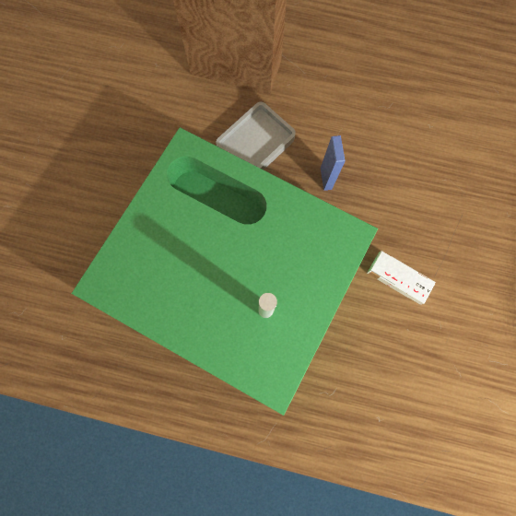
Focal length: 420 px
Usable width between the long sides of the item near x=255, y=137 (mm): 47
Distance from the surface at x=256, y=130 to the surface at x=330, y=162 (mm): 98
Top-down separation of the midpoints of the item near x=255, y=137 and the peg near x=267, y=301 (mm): 181
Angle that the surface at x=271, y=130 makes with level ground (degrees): 0
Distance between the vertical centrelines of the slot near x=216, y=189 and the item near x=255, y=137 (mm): 83
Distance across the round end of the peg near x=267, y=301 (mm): 12
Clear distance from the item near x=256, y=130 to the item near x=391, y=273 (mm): 143
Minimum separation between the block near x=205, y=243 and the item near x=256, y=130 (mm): 7
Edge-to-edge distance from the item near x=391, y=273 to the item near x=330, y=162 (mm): 80
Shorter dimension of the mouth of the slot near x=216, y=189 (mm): 34
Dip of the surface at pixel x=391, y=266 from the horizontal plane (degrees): 0
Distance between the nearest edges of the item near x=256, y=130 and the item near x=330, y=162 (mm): 41
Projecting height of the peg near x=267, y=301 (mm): 61
